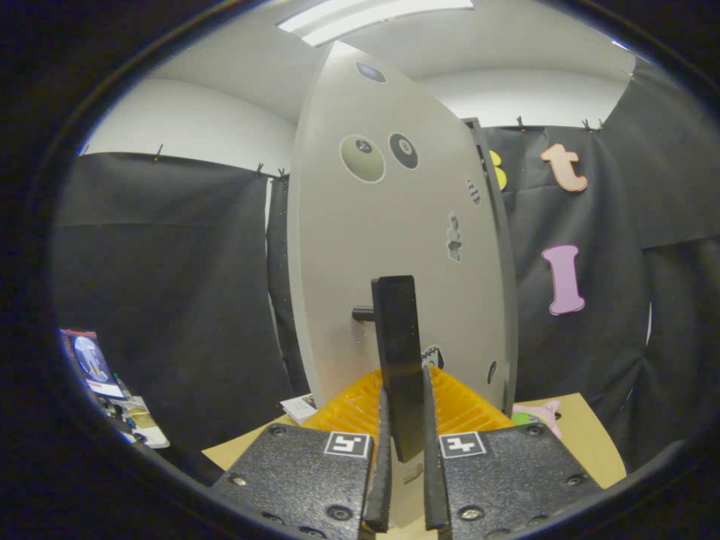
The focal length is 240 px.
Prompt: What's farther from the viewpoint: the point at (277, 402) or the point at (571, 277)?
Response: the point at (277, 402)

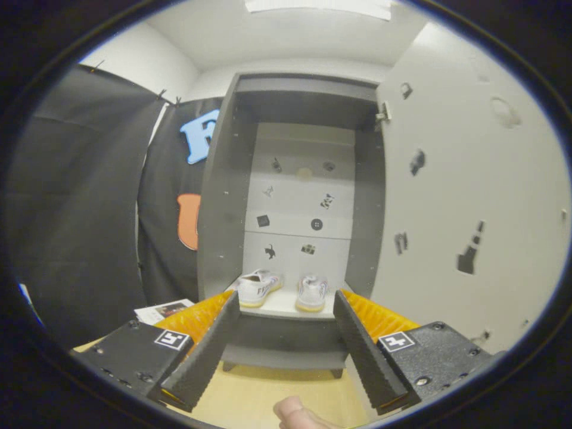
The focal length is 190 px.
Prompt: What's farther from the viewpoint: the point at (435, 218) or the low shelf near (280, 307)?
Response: the low shelf near (280, 307)

